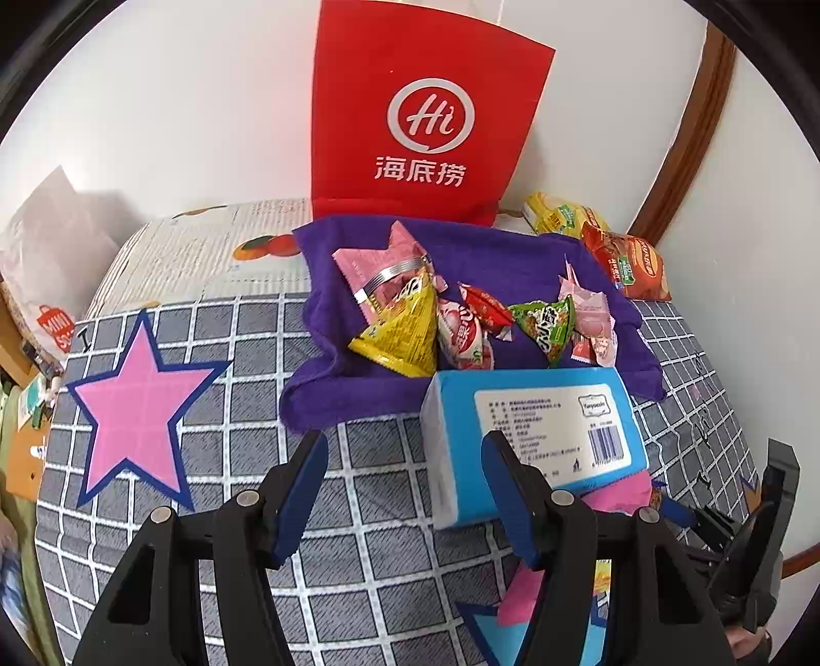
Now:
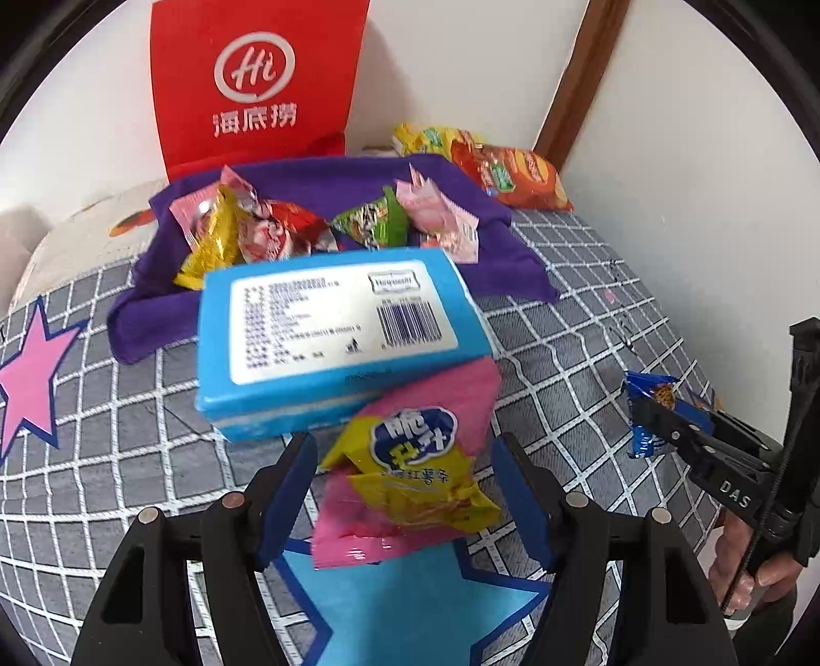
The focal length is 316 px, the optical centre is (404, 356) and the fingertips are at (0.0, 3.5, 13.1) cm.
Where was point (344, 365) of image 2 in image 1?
[571, 481]
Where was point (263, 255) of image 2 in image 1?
[455, 341]
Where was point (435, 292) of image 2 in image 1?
[618, 416]
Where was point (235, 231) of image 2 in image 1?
[435, 314]
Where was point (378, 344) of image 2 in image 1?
[590, 463]
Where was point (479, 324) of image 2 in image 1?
[641, 443]
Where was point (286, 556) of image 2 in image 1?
[476, 617]
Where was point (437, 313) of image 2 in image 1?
[621, 435]
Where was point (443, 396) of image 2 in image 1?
[621, 502]
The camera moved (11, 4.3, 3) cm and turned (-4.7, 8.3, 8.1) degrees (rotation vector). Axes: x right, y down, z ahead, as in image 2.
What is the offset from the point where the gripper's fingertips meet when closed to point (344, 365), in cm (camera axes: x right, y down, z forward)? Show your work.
In image 1: (571, 481)
Lens distortion: too large to triangulate
Estimated depth ≈ 14.4 cm
Right of the camera = (x − centre x) × depth / focal length = (344 − 404) × 14.4 / 316 = -2.7 cm
Down from the camera = (y − centre y) × depth / focal length = (365 − 356) × 14.4 / 316 = 0.4 cm
Offset = (right, down, depth) − fingertips = (-2.7, 0.4, 14.4) − (0.0, 3.5, 13.1) = (-2.7, -3.1, 1.3) cm
Between the fingers? no
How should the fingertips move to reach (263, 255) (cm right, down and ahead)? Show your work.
In image 1: (455, 341)
Lens distortion: too large to triangulate
Estimated depth ≈ 21.7 cm
Right of the camera ≈ -10.8 cm
Down from the camera ≈ -7.8 cm
Offset = (right, down, depth) − fingertips = (-10.8, -7.8, 21.7) − (0.0, 3.5, 13.1) = (-10.8, -11.3, 8.6) cm
Between the fingers? no
